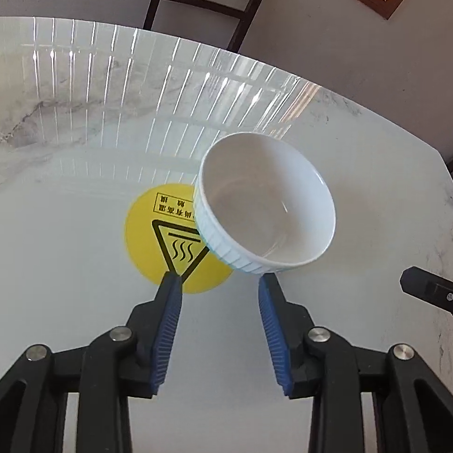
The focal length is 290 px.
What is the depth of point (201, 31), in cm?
88.3
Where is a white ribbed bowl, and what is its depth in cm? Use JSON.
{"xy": [264, 208], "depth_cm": 28.0}
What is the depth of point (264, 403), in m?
0.185
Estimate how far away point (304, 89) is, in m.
0.450
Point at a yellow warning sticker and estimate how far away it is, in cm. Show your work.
Location: (163, 240)
Edges: (146, 190), (195, 292)
Size in the image = sqrt((195 - 146)^2 + (292 - 190)^2) = 113 px
True size ≈ 9.7 cm
Depth = focal length * true size / size in the image = 290 * 9.7 / 113 = 24.9 cm
